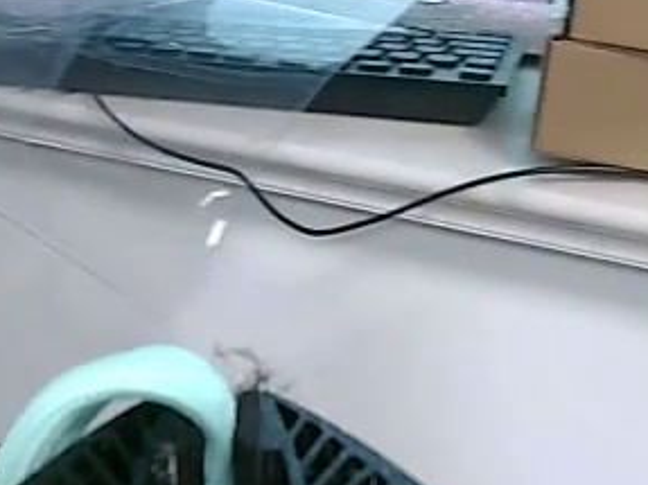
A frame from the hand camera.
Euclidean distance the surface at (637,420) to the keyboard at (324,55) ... 22.0 cm.
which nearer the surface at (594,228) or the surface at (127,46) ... The surface at (594,228).
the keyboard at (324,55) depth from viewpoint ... 48.0 cm.
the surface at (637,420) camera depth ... 45.8 cm.
